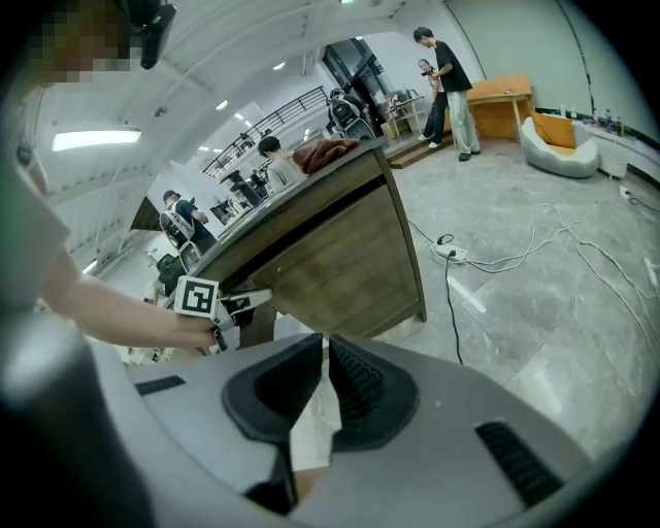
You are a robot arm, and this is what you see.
pixel (471, 283) compared to pixel (420, 146), nearer: pixel (471, 283)
cabinet (x, y): (339, 273)
